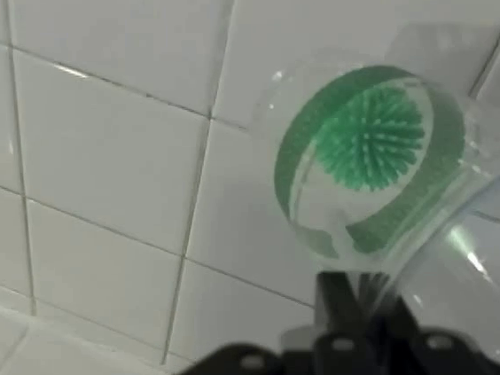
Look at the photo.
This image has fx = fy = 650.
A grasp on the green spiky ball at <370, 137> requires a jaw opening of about 0.03 m.
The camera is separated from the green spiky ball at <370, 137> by 0.17 m.
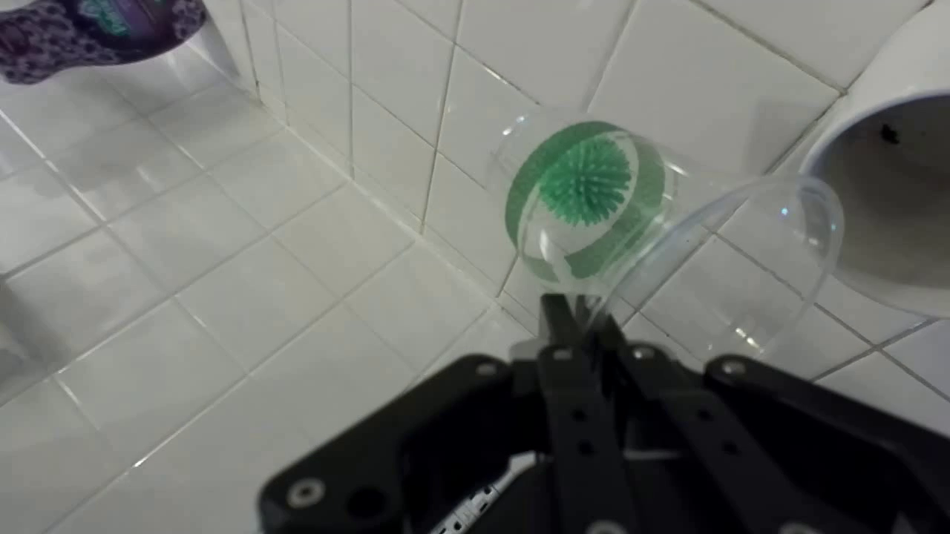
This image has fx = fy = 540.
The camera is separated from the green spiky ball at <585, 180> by 0.17 m.
